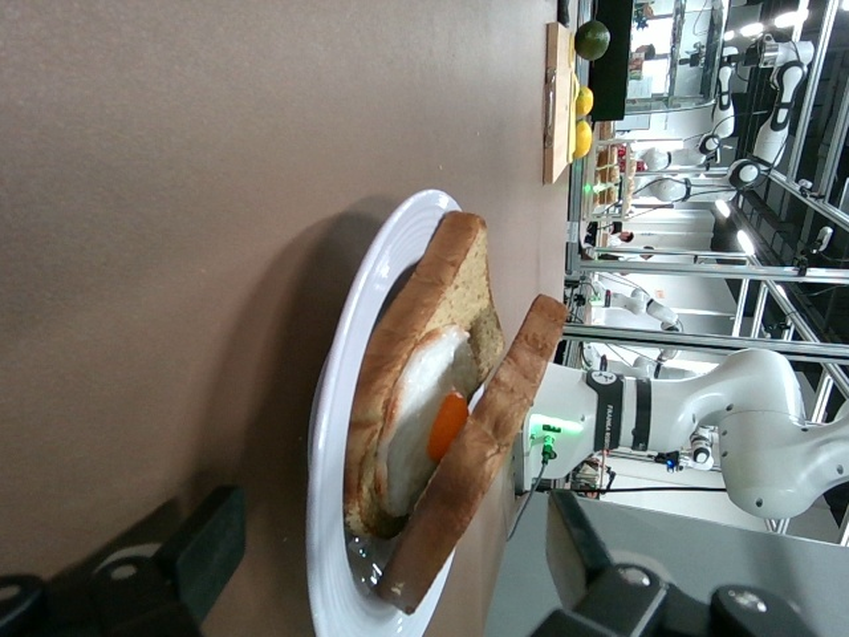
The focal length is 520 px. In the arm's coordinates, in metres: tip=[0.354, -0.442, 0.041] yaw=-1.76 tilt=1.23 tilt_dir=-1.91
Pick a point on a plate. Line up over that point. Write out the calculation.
Plate: at (346, 609)
Spot straight below the gripper: (338, 507)
Gap right in the image ~ 0.003 m
Gap up in the image ~ -0.044 m
Image right, in the arm's axes = (cos(yaw), sin(yaw)) = (cos(-1.76), sin(-1.76)) = (-0.188, -0.982)
Image up, in the arm's axes = (-sin(yaw), cos(yaw)) = (0.982, -0.188)
Move = gap right * image right + gap up * image up = 0.003 * (-0.188, -0.982) + (-0.044) * (0.982, -0.188) = (-0.044, 0.005) m
New position = tip + move = (0.354, -0.442) + (-0.044, 0.005) = (0.310, -0.437) m
Distance to move = sqrt((-0.044)**2 + 0.005**2) = 0.044 m
Lined up to begin with (within 0.02 m)? 0.044 >= 0.02, so no
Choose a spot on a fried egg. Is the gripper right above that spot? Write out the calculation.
Fried egg: at (441, 368)
Spot straight below the gripper: (338, 507)
Gap right in the image ~ 0.078 m
Gap up in the image ~ 0.025 m
Image right, in the arm's axes = (cos(yaw), sin(yaw)) = (cos(-1.76), sin(-1.76)) = (-0.188, -0.982)
Image up, in the arm's axes = (-sin(yaw), cos(yaw)) = (0.982, -0.188)
Move = gap right * image right + gap up * image up = 0.078 * (-0.188, -0.982) + 0.025 * (0.982, -0.188) = (0.010, -0.081) m
New position = tip + move = (0.354, -0.442) + (0.010, -0.081) = (0.364, -0.523) m
Distance to move = sqrt(0.010**2 + (-0.081)**2) = 0.082 m
Lined up (within 0.02 m)? 0.082 >= 0.02, so no
